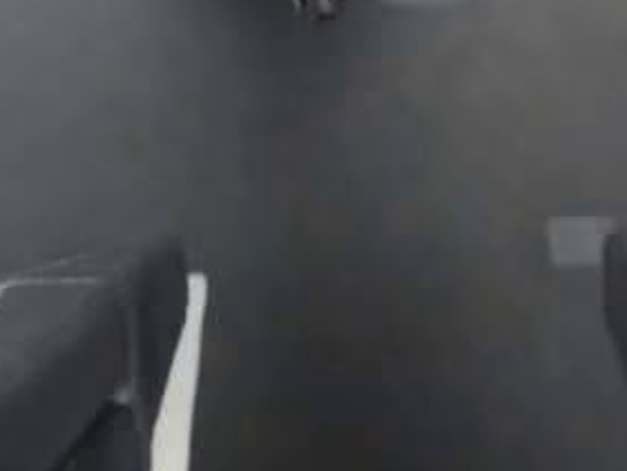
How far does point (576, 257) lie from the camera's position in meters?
0.36

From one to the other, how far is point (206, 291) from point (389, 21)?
4.67 inches

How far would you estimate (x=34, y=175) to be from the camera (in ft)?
1.29

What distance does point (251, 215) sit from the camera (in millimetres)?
377

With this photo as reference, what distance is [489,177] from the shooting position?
38.2cm

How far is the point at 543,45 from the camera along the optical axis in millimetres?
421

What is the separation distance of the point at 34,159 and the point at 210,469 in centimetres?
11.7

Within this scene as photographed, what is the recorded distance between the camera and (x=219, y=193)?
1.261 ft

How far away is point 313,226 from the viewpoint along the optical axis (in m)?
0.37

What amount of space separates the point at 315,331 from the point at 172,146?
79 mm

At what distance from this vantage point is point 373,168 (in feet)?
1.27

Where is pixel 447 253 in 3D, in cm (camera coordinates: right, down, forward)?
(3.4, 0.5, 36.4)

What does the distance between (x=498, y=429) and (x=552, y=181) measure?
0.08 meters

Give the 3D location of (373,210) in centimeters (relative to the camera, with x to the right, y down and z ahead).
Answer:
(1.6, -0.6, 37.6)

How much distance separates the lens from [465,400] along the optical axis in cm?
33.1

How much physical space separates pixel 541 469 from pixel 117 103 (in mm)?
169

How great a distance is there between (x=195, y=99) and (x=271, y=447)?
12.4cm

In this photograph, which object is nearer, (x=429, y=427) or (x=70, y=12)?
(x=429, y=427)

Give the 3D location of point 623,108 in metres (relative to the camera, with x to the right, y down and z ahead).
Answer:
(0.088, -0.036, 0.399)
